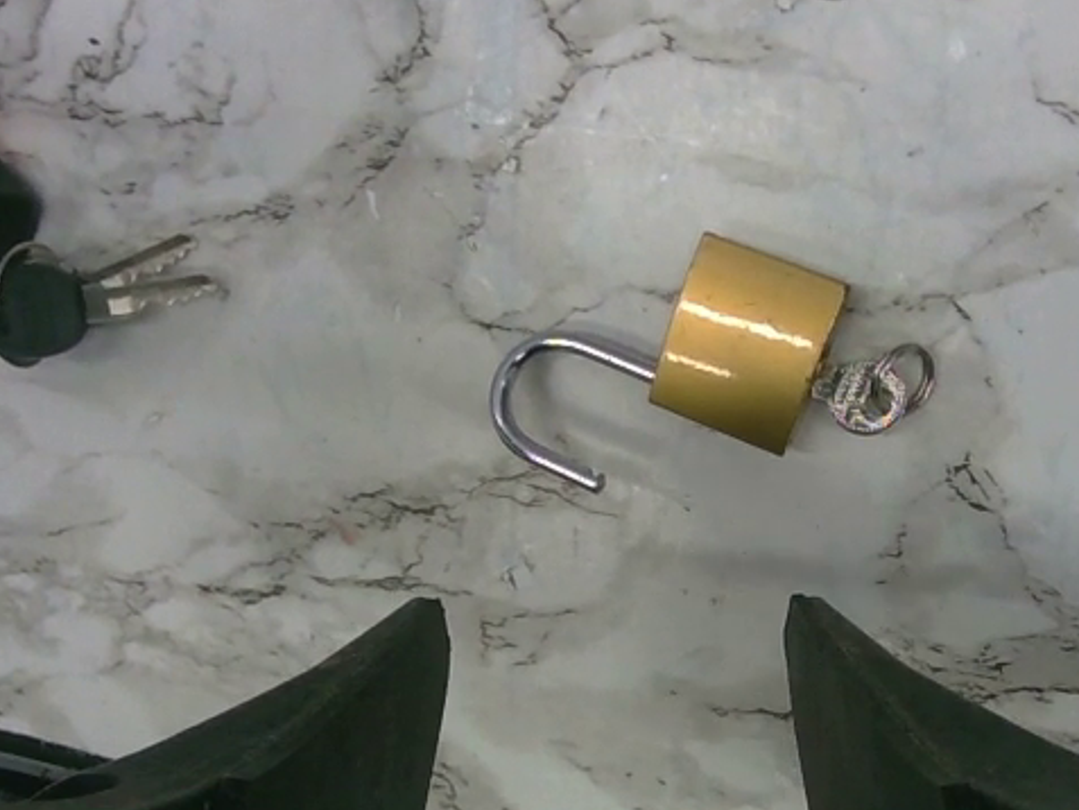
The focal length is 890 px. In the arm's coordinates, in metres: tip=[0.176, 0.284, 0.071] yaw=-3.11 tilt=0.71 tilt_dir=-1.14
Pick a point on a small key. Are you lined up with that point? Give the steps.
Small key: pixel (37, 308)
Going straight down, the gripper lands at: (708, 535)
Offset right in the image: about -0.156 m
Offset up in the image: about 0.053 m
Image right, in the arm's axes = (cos(yaw), sin(yaw)) = (cos(-3.11), sin(-3.11)) = (-1.000, -0.032)
Image up, in the arm's axes = (-sin(yaw), cos(yaw)) = (0.032, -1.000)
Move = offset right * image right + offset up * image up = -0.156 * (-1.000, -0.032) + 0.053 * (0.032, -1.000) = (0.158, -0.048) m
Goal = tip + move = (0.176, 0.284) + (0.158, -0.048) = (0.334, 0.236) m
Distance to move = sqrt(0.158^2 + (-0.048)^2) = 0.165 m
Lined up (within 0.02 m)? 0.165 >= 0.02, so no
